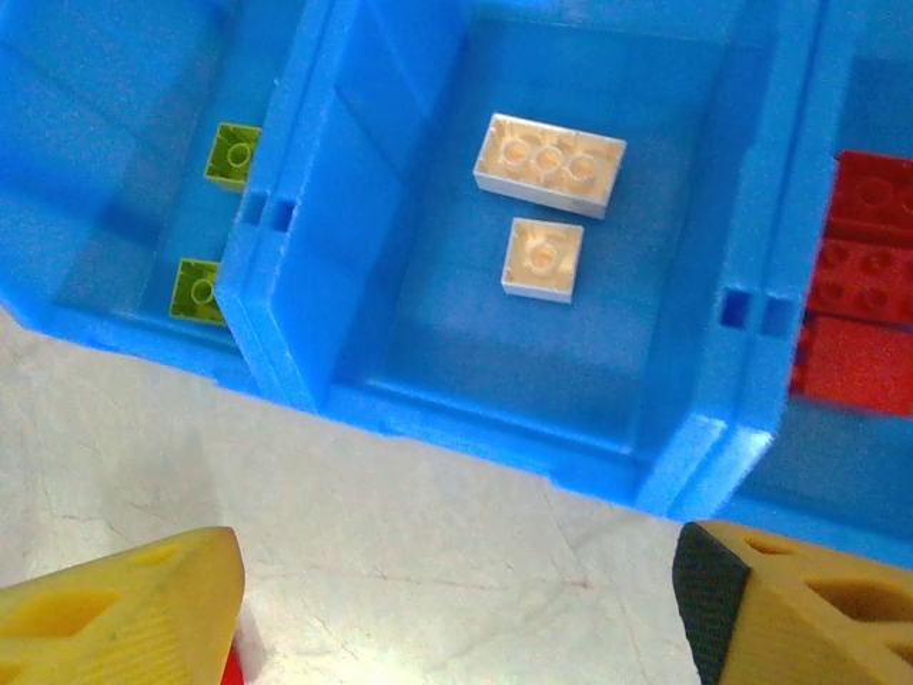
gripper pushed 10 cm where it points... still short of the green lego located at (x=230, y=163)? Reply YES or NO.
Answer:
YES.
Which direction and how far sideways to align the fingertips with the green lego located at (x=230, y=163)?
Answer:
12.0 cm to the left.
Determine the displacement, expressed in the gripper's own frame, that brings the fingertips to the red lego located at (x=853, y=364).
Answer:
15.3 cm to the right, 2.9 cm down, 12.1 cm forward.
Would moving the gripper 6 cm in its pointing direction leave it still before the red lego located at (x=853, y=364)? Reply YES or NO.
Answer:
YES.
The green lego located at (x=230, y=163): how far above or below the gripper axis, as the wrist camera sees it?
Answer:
2.8 cm up.
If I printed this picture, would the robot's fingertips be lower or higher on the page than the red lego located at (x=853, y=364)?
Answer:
Lower.
